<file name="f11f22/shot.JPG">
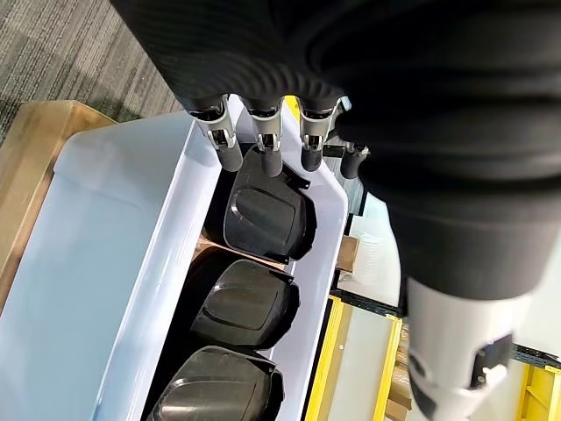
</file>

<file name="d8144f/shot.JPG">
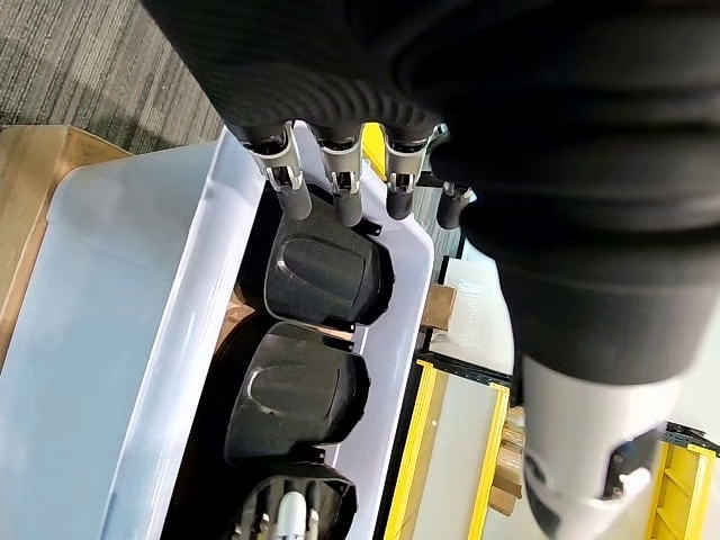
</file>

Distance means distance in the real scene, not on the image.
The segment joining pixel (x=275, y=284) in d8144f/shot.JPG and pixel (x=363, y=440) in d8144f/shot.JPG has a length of 29.6 centimetres.
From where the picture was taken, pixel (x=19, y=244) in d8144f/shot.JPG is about 30.8 centimetres away.
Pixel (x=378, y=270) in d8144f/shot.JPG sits 45.9 centimetres from the camera.
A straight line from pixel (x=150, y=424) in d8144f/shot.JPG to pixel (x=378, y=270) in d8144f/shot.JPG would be 32.5 centimetres long.
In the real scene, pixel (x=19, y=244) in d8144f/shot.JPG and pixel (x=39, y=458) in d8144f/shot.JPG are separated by 18.6 centimetres, point to point.
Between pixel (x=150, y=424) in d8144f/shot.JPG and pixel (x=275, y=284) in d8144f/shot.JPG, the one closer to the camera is pixel (x=150, y=424) in d8144f/shot.JPG.
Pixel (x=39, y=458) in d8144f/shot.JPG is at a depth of 24.7 centimetres.
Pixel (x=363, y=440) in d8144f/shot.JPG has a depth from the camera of 49.3 centimetres.
